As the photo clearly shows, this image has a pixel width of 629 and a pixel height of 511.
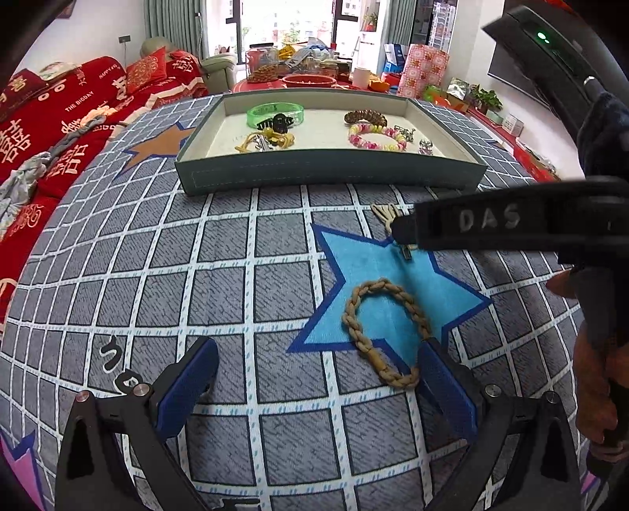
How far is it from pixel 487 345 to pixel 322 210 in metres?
0.150

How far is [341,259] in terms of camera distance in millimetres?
153

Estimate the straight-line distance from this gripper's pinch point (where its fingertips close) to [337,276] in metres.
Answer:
0.036

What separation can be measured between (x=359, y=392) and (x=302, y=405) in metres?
0.028

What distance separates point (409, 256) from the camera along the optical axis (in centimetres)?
15.6

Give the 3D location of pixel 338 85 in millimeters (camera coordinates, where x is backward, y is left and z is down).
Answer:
(-850, -94, -812)

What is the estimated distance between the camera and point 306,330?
0.125 meters

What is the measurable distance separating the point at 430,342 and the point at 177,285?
147 mm

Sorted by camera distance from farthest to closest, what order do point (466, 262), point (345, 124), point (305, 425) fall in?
point (345, 124)
point (466, 262)
point (305, 425)

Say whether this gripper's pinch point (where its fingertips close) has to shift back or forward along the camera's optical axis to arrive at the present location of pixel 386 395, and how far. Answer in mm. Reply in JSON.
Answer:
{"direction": "back", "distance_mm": 24}

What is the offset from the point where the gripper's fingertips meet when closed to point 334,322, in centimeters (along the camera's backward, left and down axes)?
(0.2, -1.0, -0.6)

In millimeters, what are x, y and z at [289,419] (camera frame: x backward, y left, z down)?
(-98, 13, 71)

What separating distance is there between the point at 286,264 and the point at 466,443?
15.2 centimetres

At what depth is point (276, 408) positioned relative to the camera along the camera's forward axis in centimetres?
10.1

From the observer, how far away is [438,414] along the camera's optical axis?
0.325ft

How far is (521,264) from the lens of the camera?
16.2 centimetres

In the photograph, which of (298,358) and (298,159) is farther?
(298,159)

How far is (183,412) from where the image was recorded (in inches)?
2.71

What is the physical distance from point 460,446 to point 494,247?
4.25 inches

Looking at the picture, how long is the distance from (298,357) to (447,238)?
88mm

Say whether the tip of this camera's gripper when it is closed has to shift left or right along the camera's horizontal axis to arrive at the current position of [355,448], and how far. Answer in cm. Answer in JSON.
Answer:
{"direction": "right", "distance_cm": 1.8}

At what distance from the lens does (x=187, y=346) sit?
114 mm

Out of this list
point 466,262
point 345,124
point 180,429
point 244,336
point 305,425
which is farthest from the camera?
point 345,124

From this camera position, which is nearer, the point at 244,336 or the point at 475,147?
the point at 244,336

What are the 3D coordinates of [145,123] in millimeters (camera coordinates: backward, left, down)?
(-319, 335, -284)

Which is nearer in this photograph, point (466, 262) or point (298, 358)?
point (298, 358)

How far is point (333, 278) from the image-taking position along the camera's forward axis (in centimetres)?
14.4
